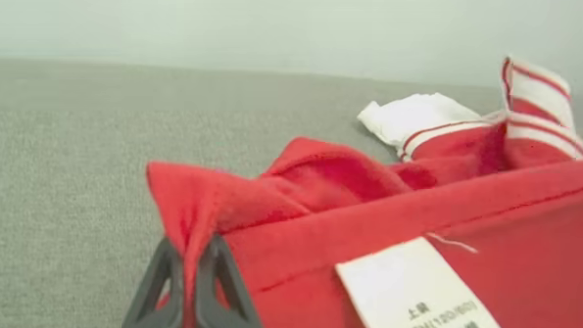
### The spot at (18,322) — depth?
17.6 centimeters.

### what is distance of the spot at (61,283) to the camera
19.5 centimeters.

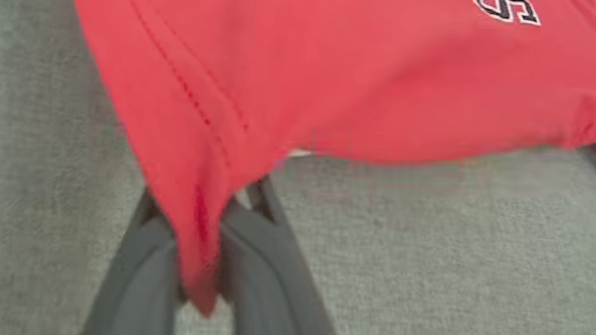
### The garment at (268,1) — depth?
16.5 centimeters.

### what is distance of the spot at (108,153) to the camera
13.3 centimeters.

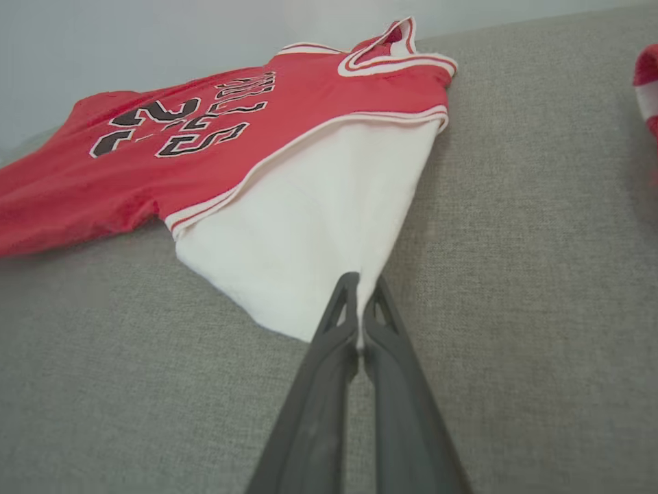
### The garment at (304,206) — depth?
15.2 centimeters.

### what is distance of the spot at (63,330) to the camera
20.2 centimeters.

